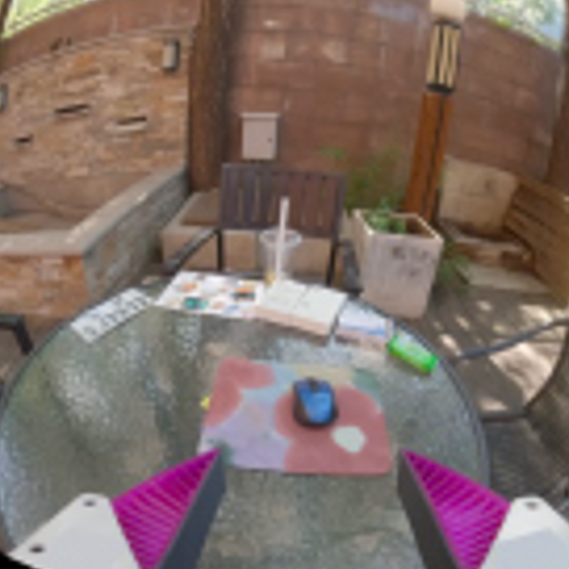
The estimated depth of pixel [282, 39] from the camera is 2.8 m.
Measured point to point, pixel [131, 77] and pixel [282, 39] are 1.4 m apart.
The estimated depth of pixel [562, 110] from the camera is 2.3 m.
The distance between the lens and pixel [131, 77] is 2.8 m.
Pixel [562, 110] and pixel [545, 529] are 3.8 m apart.
